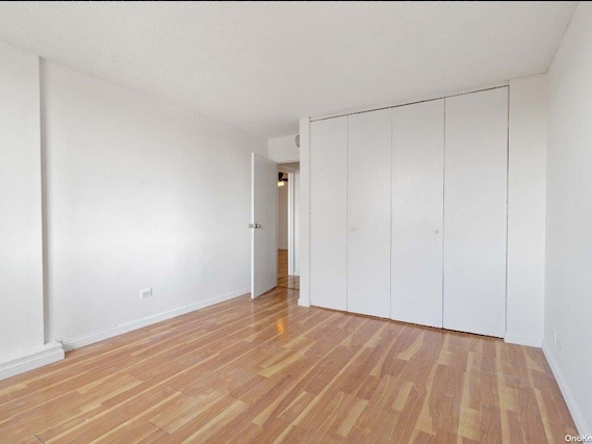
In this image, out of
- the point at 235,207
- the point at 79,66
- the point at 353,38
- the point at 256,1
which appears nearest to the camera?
the point at 256,1

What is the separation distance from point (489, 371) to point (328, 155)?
2.55m

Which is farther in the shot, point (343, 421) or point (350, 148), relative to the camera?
point (350, 148)

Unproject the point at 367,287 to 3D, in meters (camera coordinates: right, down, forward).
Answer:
(0.81, 0.74, 3.30)

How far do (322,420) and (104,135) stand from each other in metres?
2.81

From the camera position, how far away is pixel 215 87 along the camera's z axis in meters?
2.71

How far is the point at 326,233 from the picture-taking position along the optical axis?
3.56m

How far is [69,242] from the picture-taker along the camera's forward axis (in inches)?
92.0

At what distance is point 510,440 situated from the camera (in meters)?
1.44

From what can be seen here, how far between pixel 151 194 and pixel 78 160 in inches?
27.4

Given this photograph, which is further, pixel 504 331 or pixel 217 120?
pixel 217 120

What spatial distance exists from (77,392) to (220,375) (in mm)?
857

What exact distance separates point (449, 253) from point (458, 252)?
7cm

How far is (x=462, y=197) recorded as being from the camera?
9.20 feet

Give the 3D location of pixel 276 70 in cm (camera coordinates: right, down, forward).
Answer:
(-16, -124, 237)

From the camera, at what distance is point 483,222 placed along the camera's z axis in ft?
8.93

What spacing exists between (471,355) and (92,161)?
3.57 m

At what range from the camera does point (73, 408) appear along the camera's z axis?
64.1 inches

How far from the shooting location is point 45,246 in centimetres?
218

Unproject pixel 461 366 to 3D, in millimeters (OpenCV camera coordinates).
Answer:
(1231, 1079, 2183)

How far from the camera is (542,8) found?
779mm

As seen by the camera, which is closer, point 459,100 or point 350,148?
point 459,100

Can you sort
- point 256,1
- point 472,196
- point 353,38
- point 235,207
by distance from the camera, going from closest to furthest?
1. point 256,1
2. point 353,38
3. point 472,196
4. point 235,207
